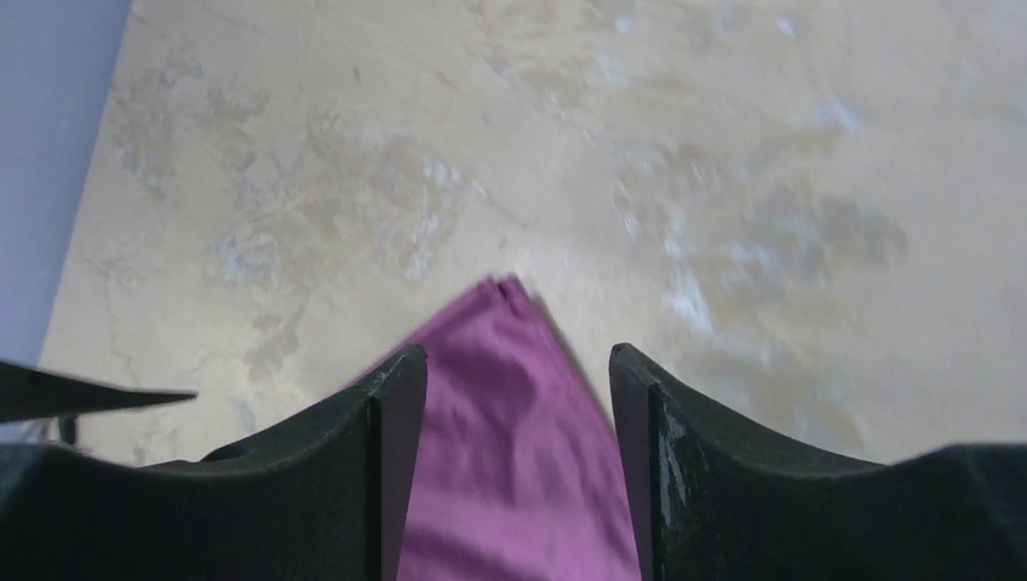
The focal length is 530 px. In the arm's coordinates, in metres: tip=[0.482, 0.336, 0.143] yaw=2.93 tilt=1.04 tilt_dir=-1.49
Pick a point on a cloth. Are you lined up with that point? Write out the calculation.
Cloth: pixel (518, 517)
Going straight down, the gripper lands at: (630, 345)
Offset right in the image ≈ -0.064 m
Offset up in the image ≈ -0.093 m
Image right, in the arm's axes = (cos(yaw), sin(yaw)) = (cos(2.93), sin(2.93)) = (-0.978, 0.210)
Image up, in the arm's axes = (-sin(yaw), cos(yaw)) = (-0.210, -0.978)
Move = offset right × image right + offset up × image up = -0.064 × (-0.978, 0.210) + (-0.093) × (-0.210, -0.978) = (0.082, 0.078) m
New position = tip + move = (0.482, 0.336) + (0.082, 0.078) = (0.564, 0.414) m
Length of the move = √(0.082² + 0.078²) = 0.113 m
Lined up (within 0.02 m)? 0.113 ≥ 0.02, so no
